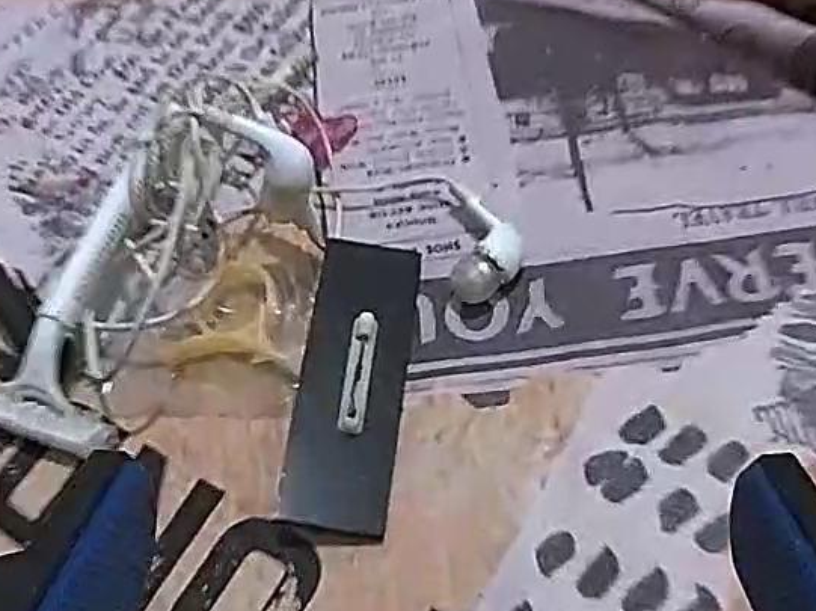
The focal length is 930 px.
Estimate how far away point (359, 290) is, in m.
0.231
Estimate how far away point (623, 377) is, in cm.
21.2
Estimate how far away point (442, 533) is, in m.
0.197
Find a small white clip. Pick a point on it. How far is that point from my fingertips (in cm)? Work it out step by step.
Where the fingertips would meet: pixel (442, 492), depth ≈ 12.9 cm
Small white clip: pixel (365, 328), depth ≈ 22.2 cm
Forward = object depth - fingertip depth = 22.2 - 12.9 = 9.3 cm
Right of the fingertips ≈ -1.8 cm
Down from the fingertips ≈ -1.4 cm
Distance = √(forward² + right² + down²) = √(9.3² + (-1.8)² + (-1.4)²) = 9.6 cm
